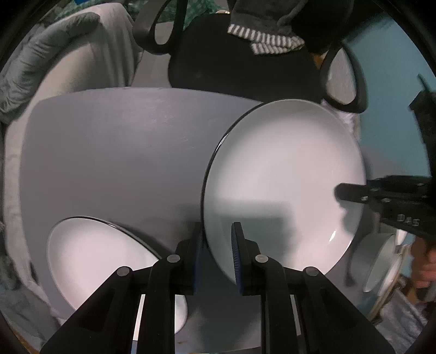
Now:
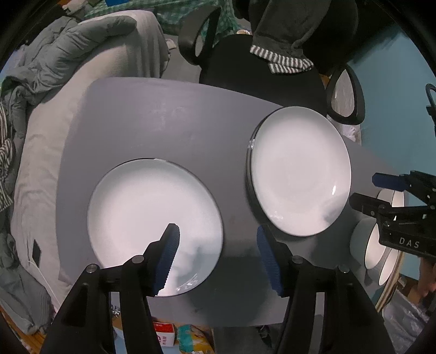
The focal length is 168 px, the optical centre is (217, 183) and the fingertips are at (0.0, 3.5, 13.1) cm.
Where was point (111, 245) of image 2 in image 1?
[74, 284]
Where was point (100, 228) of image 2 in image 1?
[62, 272]
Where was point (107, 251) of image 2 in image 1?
[72, 290]
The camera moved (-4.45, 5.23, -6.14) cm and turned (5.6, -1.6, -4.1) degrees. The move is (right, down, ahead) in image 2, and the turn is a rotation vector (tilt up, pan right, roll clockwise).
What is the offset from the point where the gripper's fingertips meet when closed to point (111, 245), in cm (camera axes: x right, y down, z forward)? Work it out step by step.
Match in image 1: (74, 284)
Lens distortion: too large to triangulate
Estimated depth ≈ 17.8 cm
Right of the camera ≈ -14.0 cm
Down from the camera ≈ 8.2 cm
Offset = (right, down, depth) - fingertips = (-14.0, 8.2, 17.8) - (0.0, 3.5, 13.1) = (-14.0, 4.7, 4.7) cm
Is that point where the fingertips would close? no
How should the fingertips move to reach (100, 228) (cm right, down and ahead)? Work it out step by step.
Match in image 1: (62, 272)
Lens distortion: too large to triangulate
Estimated depth ≈ 17.1 cm
Right of the camera ≈ -15.0 cm
Down from the camera ≈ 5.8 cm
Offset = (right, down, depth) - fingertips = (-15.0, 5.8, 17.1) - (0.0, 3.5, 13.1) = (-15.0, 2.3, 4.0) cm
Is that point where the fingertips would close? no
